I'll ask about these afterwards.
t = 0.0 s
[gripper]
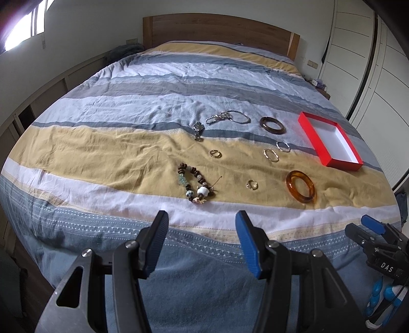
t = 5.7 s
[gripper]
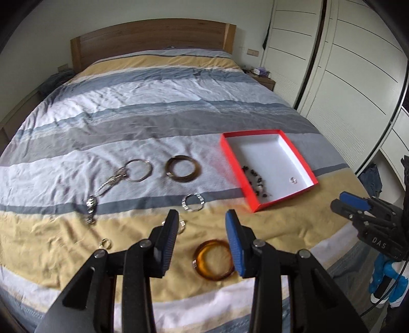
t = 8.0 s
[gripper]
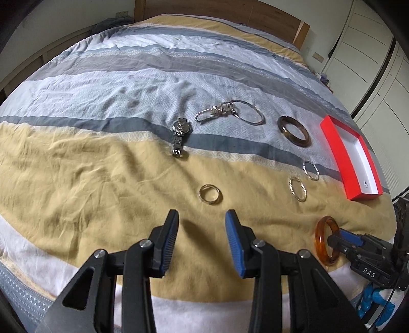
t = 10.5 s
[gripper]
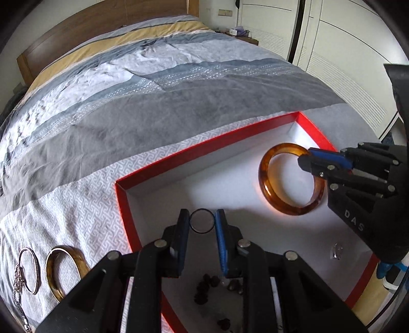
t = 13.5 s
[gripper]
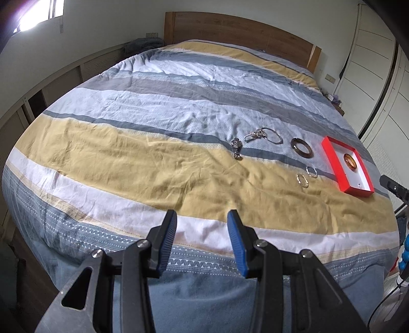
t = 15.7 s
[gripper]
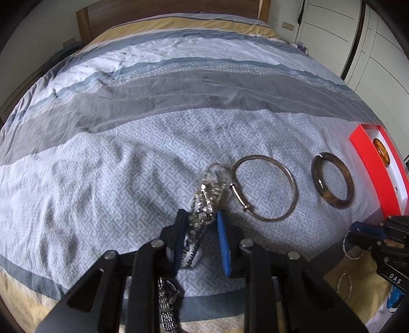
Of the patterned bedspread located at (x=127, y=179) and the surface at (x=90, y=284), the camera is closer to the surface at (x=90, y=284).
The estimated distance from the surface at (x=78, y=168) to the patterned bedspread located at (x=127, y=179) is 68 millimeters.
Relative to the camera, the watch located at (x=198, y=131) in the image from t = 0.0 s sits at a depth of 360 millimeters.
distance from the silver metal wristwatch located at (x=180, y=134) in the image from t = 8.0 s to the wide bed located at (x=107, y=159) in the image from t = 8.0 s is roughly 95 millimeters
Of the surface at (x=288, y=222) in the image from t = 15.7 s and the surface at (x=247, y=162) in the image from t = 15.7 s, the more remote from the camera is the surface at (x=247, y=162) in the image from t = 15.7 s.
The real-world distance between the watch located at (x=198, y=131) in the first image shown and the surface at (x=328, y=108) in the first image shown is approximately 854 millimeters.
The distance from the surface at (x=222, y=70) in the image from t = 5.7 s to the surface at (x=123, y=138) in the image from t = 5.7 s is 1079 millimeters.
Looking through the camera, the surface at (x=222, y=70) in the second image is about 1080 millimeters away.
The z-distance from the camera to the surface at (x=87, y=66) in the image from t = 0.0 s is 1058 millimeters.
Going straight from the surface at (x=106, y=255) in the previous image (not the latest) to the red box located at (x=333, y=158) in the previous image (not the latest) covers 547 millimeters.
